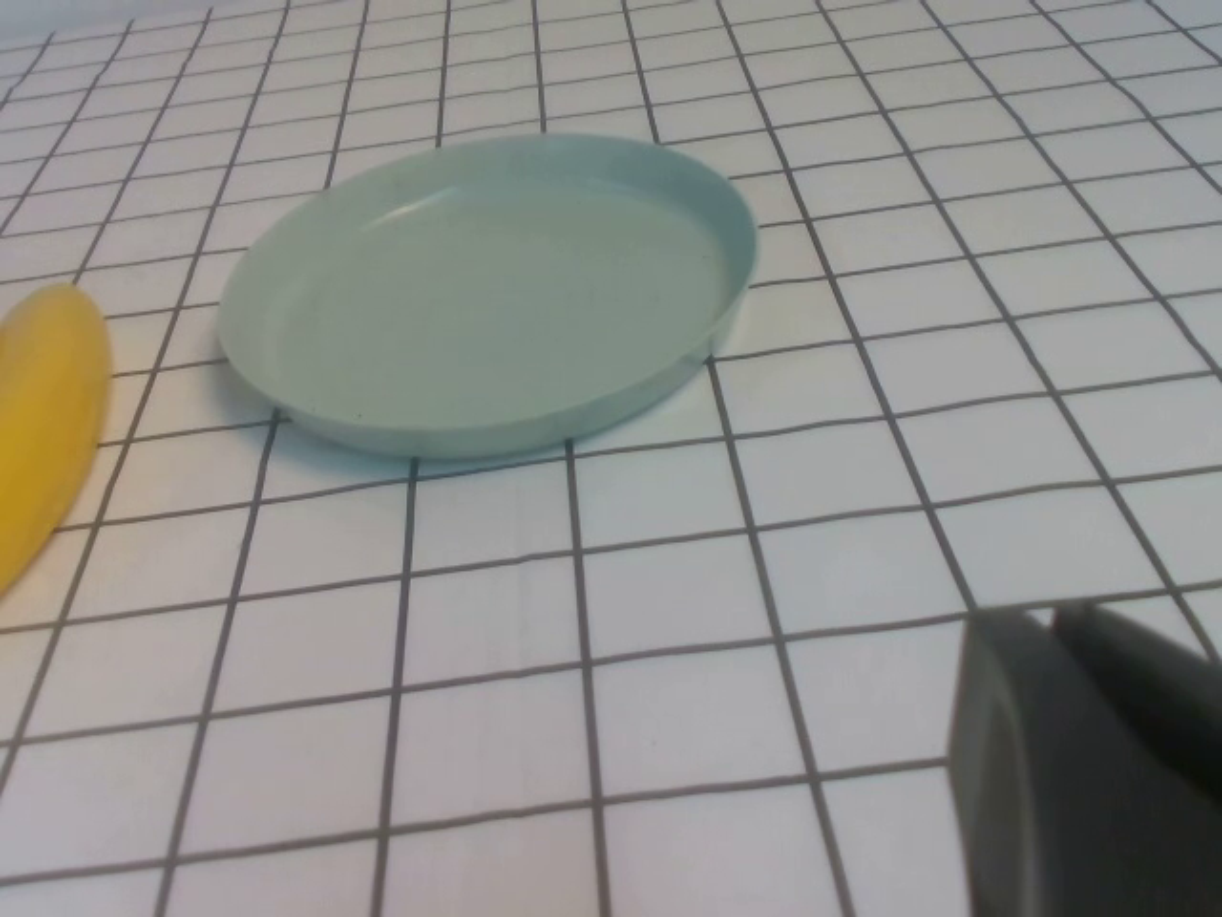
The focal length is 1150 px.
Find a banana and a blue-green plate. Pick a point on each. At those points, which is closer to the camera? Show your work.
Banana: at (52, 339), depth ≈ 37.7 cm
Blue-green plate: at (493, 297), depth ≈ 41.8 cm
Comparison: 37.7 < 41.8
Closer: banana
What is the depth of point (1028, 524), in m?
0.313
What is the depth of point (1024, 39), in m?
0.537
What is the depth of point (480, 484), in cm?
35.0
